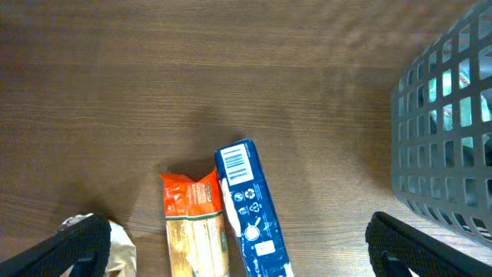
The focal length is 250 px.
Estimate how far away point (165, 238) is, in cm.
37.2
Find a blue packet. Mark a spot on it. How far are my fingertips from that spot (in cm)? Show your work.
Where the fingertips would meet: at (244, 227), depth: about 9.5 cm
Blue packet: at (250, 210), depth: about 30.1 cm
Forward = object depth - fingertip depth = 30.1 - 9.5 = 20.6 cm
Right of the fingertips: about 0.5 cm
Down from the fingertips: about 5.2 cm
Distance = sqrt(forward^2 + right^2 + down^2) = sqrt(20.6^2 + 0.5^2 + 5.2^2) = 21.3 cm
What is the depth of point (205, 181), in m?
0.340
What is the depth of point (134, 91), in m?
0.406
